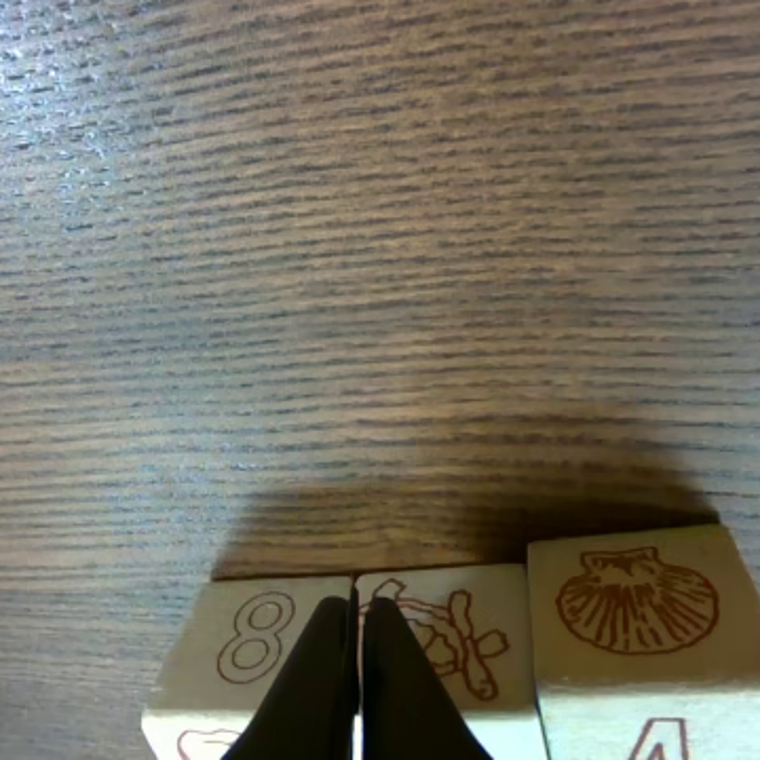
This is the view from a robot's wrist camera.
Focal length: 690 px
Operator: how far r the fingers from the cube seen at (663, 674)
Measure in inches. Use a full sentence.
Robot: The gap from the gripper tips to the cube seen at (663, 674) is around 1.5 inches.
